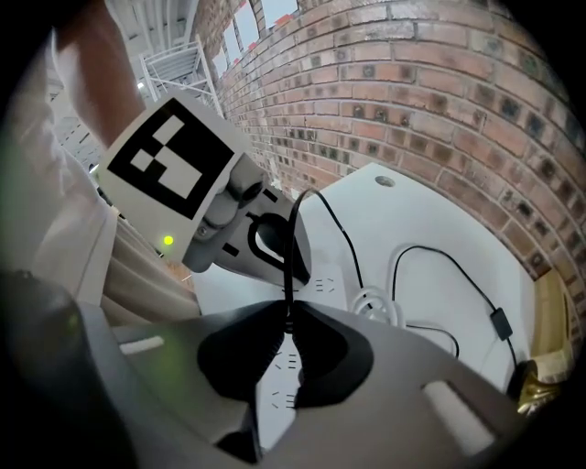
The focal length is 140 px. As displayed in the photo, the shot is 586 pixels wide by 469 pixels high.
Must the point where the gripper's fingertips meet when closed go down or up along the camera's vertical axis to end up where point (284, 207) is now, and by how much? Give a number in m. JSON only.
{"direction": "up", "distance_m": 0.080}

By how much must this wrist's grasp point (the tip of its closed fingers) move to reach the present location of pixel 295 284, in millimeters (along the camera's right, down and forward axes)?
(11, 4, 41)

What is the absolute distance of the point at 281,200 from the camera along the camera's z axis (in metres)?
0.143

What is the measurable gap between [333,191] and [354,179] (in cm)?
9.0

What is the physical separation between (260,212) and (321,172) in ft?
1.983

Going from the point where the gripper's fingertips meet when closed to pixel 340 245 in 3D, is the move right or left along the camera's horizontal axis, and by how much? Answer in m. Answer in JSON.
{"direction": "right", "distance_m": 0.090}

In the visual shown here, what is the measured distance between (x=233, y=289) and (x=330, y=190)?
0.300m

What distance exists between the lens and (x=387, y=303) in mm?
117

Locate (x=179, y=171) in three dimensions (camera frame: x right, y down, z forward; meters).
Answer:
(-0.069, -0.038, 0.067)

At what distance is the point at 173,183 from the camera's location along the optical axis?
66mm

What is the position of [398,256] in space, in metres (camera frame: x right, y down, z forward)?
(0.175, 0.040, 0.191)

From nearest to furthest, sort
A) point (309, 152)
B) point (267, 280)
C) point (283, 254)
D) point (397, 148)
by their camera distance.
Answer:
point (267, 280), point (283, 254), point (397, 148), point (309, 152)

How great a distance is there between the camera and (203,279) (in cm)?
21.9

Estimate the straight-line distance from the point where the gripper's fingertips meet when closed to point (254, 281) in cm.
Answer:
11.6

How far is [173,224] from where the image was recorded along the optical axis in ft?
0.230

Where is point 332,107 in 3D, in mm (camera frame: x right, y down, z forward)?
(147, -446, 382)

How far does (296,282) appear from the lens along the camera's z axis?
0.148 metres

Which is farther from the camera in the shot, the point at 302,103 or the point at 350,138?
the point at 302,103

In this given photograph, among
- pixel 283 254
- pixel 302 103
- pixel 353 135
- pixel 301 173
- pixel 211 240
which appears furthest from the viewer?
pixel 301 173

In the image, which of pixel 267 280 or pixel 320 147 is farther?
pixel 320 147

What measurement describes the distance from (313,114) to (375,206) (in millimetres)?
480

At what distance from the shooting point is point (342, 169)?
53.0 centimetres

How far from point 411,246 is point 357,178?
9.31 inches

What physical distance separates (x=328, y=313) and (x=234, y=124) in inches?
64.88

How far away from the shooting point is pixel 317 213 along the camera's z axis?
0.926ft

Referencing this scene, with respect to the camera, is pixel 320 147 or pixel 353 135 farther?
pixel 320 147

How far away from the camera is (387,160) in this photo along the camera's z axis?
0.358 metres
